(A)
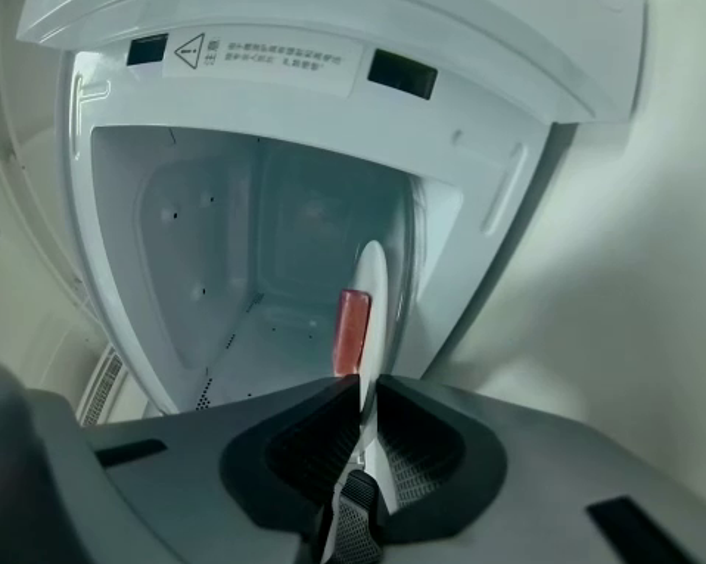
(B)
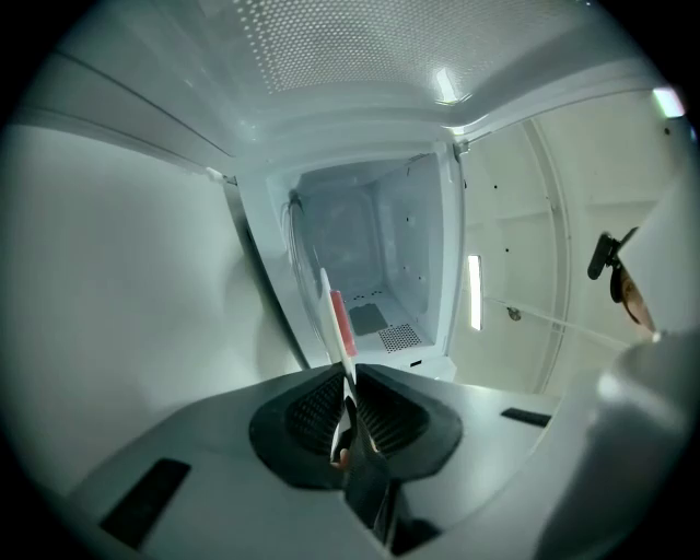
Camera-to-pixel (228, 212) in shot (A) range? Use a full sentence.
Seen from the camera, pixel (228, 212) in shot (A) lies at a depth of 27.8 cm.

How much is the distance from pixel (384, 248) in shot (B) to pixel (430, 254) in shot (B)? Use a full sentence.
Going straight from pixel (384, 248) in shot (B) to pixel (430, 254) in shot (B) covers 21.1 cm.

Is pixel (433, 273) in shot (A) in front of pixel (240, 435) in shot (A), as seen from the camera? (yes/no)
no

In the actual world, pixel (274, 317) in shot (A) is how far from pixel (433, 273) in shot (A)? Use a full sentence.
The estimated distance from pixel (433, 273) in shot (A) to pixel (274, 317) in shot (A) is 35.1 cm.

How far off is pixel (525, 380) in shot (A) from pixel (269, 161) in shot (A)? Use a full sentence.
Taking depth into account, pixel (269, 161) in shot (A) and pixel (525, 380) in shot (A) are 35.4 cm apart.

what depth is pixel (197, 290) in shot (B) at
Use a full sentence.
Measured from the camera, pixel (197, 290) in shot (B) is 8.8 cm away.

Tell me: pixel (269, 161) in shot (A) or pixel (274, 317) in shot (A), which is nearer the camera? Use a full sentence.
The nearer to the camera, of pixel (269, 161) in shot (A) and pixel (274, 317) in shot (A), is pixel (269, 161) in shot (A).

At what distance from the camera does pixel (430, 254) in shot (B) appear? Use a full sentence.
Pixel (430, 254) in shot (B) sits 21.1 cm from the camera.

